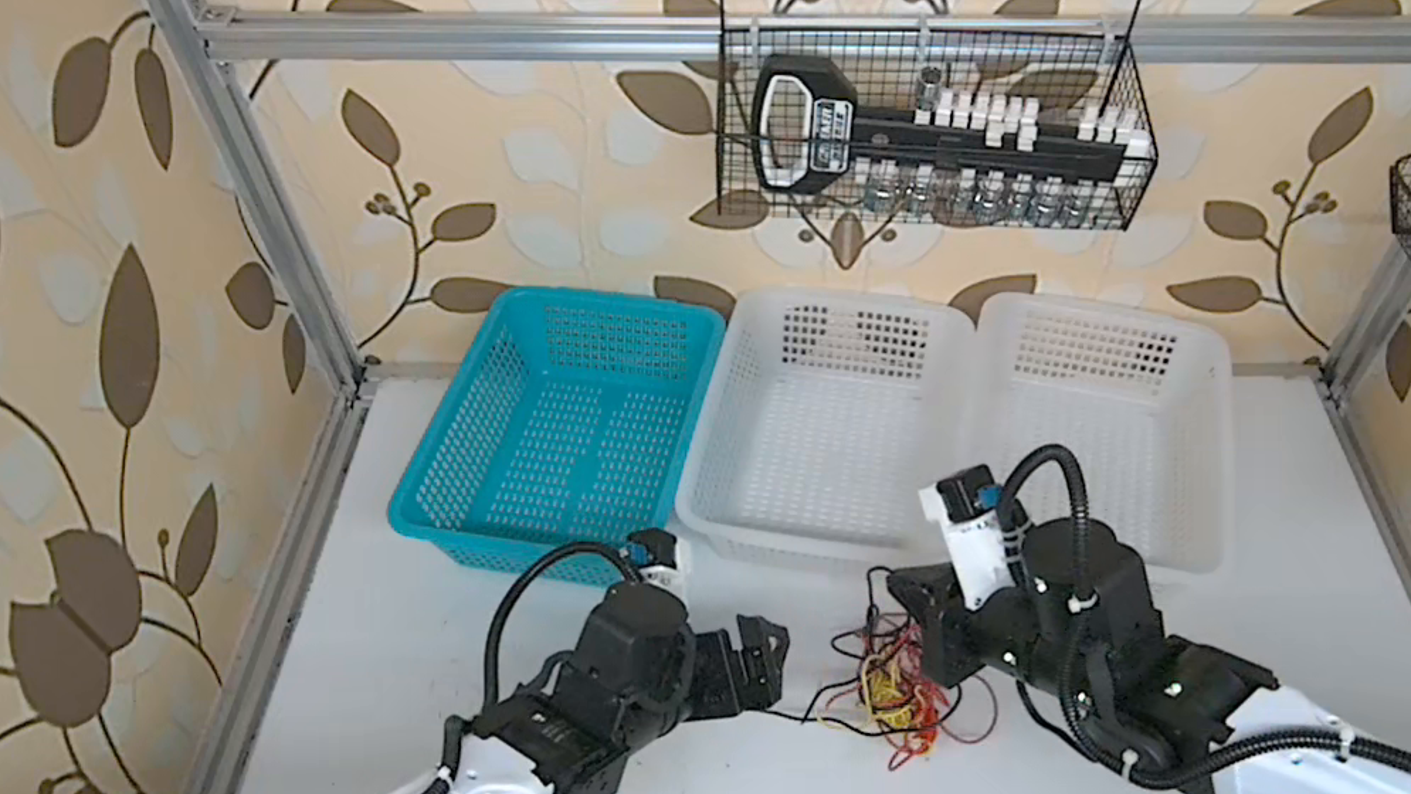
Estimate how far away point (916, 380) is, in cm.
118.9
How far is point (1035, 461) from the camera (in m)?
0.623
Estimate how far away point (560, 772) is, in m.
0.621
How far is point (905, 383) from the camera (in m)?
1.191
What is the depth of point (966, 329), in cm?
112.9
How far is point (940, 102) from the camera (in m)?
0.825
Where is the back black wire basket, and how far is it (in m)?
(841, 101), 0.831 m
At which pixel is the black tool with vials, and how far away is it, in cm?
(972, 152), 83.8 cm
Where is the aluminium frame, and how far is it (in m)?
(258, 155), 1.028 m
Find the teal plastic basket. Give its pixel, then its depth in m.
(573, 424), 1.176 m
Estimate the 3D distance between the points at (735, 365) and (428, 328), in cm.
36.4
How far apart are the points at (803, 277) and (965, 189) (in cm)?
29.7
